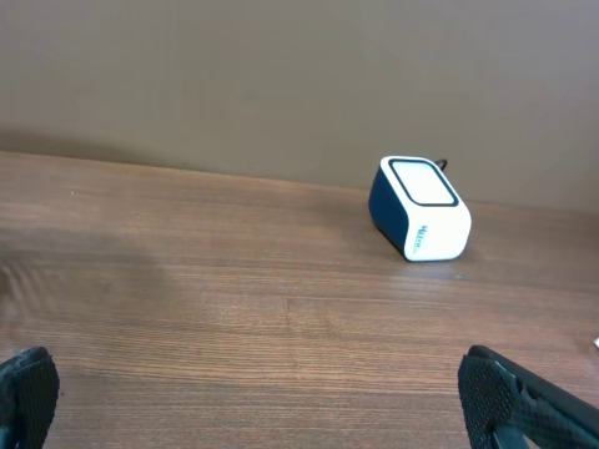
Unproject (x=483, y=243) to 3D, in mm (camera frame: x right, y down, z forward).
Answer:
(247, 26, 573)

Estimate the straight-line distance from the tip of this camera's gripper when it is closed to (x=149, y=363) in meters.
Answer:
0.230

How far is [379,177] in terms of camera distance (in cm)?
52.7

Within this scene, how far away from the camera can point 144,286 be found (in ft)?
1.186

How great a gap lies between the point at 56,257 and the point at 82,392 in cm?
16.3

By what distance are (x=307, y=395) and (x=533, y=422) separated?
0.243 meters

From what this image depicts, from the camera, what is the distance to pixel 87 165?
55.4 centimetres

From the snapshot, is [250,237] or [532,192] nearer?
[250,237]

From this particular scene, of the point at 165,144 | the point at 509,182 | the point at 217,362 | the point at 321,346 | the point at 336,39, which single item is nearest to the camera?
the point at 217,362

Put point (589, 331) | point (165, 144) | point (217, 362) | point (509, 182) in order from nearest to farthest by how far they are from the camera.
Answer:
point (217, 362), point (589, 331), point (165, 144), point (509, 182)

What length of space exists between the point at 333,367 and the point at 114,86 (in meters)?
0.460

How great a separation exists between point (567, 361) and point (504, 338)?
0.054m

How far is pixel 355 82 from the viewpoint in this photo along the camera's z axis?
57.5 centimetres

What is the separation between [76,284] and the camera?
343 millimetres

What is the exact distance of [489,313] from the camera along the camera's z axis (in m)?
0.434

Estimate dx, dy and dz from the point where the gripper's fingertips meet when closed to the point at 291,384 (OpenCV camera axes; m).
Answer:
(0.004, 0.086, 0.208)

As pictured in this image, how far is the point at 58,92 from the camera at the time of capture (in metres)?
0.523

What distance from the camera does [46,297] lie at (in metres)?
0.323

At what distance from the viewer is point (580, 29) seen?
1.909ft

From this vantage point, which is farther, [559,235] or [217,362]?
[559,235]

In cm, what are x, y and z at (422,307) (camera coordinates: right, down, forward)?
(12.2, 8.3, 42.0)

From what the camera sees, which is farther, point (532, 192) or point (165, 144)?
point (532, 192)

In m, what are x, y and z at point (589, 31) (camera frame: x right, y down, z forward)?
(0.389, -0.260, 0.585)

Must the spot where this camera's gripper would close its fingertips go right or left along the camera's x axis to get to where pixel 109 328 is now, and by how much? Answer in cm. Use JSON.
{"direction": "left", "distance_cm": 14.1}

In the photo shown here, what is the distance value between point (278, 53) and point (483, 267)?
37.7 cm

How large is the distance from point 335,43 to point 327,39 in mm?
11

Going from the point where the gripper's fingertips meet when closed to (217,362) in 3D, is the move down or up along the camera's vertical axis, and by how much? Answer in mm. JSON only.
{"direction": "down", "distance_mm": 72}
